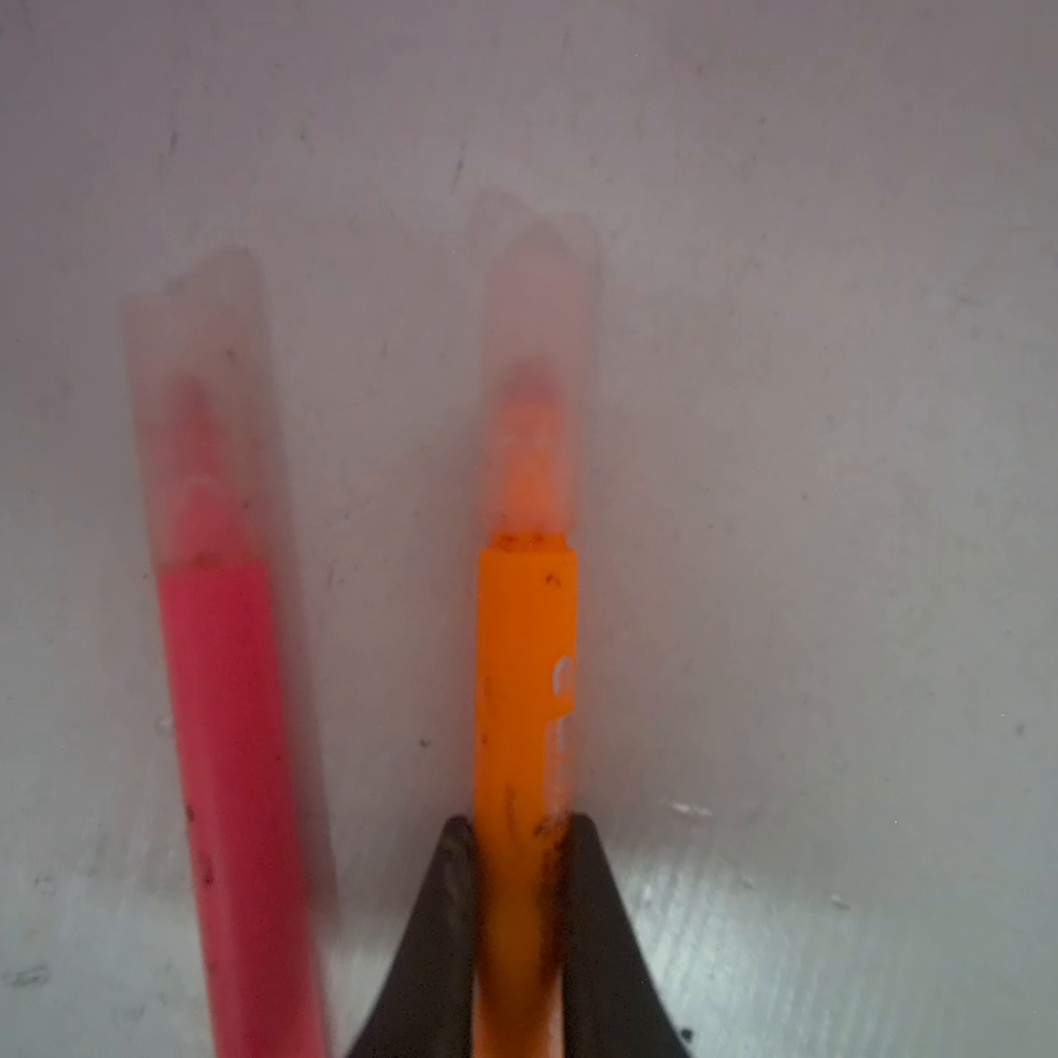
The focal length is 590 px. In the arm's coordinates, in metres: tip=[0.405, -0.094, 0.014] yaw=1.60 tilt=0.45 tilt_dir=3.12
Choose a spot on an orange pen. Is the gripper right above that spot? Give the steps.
Orange pen: at (523, 679)
Spot straight below the gripper: (505, 861)
Error right in the image ≈ 0.002 m
Error up in the image ≈ 0.030 m
Image right, in the arm's axes = (cos(yaw), sin(yaw)) = (cos(1.60), sin(1.60)) = (-0.029, 1.000)
Image up, in the arm's axes = (-sin(yaw), cos(yaw)) = (-1.000, -0.029)
Move = error right × image right + error up × image up = 0.002 × (-0.029, 1.000) + 0.030 × (-1.000, -0.029) = (-0.030, 0.001) m
Goal = tip + move = (0.405, -0.094) + (-0.030, 0.001) = (0.375, -0.093) m
Length of the move = √((-0.030)² + 0.001²) = 0.030 m
Lined up (within 0.02 m)? 0.030 ≥ 0.02, so no
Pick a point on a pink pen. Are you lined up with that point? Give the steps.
Pink pen: at (227, 732)
Spot straight below the gripper: (505, 861)
Error right in the image ≈ -0.040 m
Error up in the image ≈ 0.022 m
Image right, in the arm's axes = (cos(yaw), sin(yaw)) = (cos(1.60), sin(1.60)) = (-0.029, 1.000)
Image up, in the arm's axes = (-sin(yaw), cos(yaw)) = (-1.000, -0.029)
Move = error right × image right + error up × image up = -0.040 × (-0.029, 1.000) + 0.022 × (-1.000, -0.029) = (-0.021, -0.041) m
Goal = tip + move = (0.405, -0.094) + (-0.021, -0.041) = (0.384, -0.135) m
Length of the move = √((-0.021)² + (-0.041)²) = 0.046 m
Lined up (within 0.02 m)? 0.046 ≥ 0.02, so no
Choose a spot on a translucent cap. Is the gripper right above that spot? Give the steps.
Translucent cap: at (540, 366)
Spot straight below the gripper: (505, 861)
Error right in the image ≈ 0.005 m
Error up in the image ≈ 0.073 m
Image right, in the arm's axes = (cos(yaw), sin(yaw)) = (cos(1.60), sin(1.60)) = (-0.029, 1.000)
Image up, in the arm's axes = (-sin(yaw), cos(yaw)) = (-1.000, -0.029)
Move = error right × image right + error up × image up = 0.005 × (-0.029, 1.000) + 0.073 × (-1.000, -0.029) = (-0.073, 0.003) m
Goal = tip + move = (0.405, -0.094) + (-0.073, 0.003) = (0.332, -0.091) m
Length of the move = √((-0.073)² + 0.003²) = 0.073 m
Lined up (within 0.02 m)? 0.073 ≥ 0.02, so no
